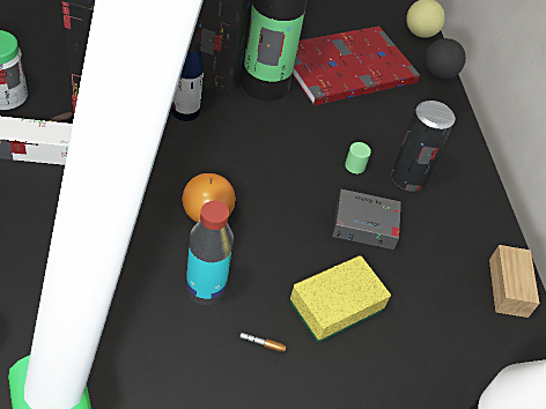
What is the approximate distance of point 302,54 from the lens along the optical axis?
1.161 metres

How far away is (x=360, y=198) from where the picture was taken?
0.961 m

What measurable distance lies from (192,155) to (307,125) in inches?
7.38

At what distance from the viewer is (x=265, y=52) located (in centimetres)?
103.1

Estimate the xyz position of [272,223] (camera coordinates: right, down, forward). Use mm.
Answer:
(-1, 25, 948)

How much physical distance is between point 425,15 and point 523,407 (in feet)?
2.614

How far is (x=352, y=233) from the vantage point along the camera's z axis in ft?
3.068

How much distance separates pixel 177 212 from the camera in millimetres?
938

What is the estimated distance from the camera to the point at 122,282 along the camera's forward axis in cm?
85.8

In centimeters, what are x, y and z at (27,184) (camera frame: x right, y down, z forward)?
(-32.1, -2.7, 93.3)

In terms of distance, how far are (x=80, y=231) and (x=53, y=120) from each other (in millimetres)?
662

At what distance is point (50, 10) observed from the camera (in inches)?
45.97

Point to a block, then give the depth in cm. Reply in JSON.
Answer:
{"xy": [514, 281], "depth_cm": 89.7}

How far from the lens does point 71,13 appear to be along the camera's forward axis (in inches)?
34.08
